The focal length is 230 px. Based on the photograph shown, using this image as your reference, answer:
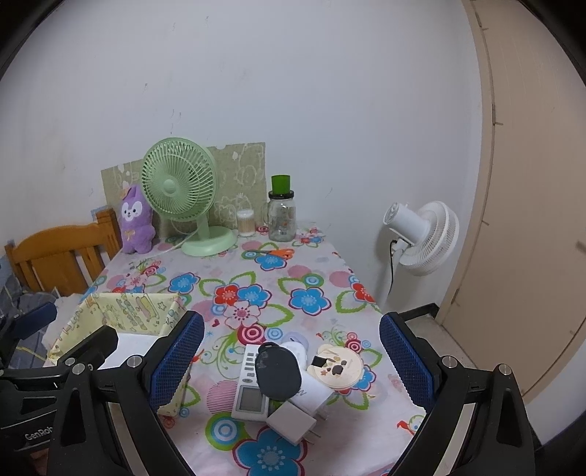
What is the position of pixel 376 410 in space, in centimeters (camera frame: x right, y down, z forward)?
(11.1, 20.7, 22.4)

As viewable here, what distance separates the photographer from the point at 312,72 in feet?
1.817

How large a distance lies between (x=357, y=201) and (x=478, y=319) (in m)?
0.966

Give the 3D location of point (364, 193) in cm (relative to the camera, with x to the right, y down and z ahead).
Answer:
(27.2, -21.5, 79.1)

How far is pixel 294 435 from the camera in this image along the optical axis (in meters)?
0.187

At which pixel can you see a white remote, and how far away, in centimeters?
[249, 385], 25.2 centimeters

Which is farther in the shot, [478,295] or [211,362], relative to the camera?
[478,295]

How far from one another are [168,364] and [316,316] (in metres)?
0.341

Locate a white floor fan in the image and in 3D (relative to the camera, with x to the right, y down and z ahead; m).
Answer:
(425,238), at (0.458, -0.042, 0.673)

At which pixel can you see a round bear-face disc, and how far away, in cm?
[339,366], 28.5 cm

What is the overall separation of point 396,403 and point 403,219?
1.934ft

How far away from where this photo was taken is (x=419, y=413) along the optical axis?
0.206 m

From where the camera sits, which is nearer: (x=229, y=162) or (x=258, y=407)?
(x=258, y=407)

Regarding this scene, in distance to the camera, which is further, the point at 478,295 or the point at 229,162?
the point at 478,295

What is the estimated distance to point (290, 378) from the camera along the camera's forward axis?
24.2 centimetres

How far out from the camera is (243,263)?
0.554m

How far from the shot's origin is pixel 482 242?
842mm

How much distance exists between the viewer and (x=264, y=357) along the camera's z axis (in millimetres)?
260

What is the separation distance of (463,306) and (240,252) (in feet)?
4.079

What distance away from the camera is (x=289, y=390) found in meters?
0.233

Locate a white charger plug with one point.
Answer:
(291, 421)
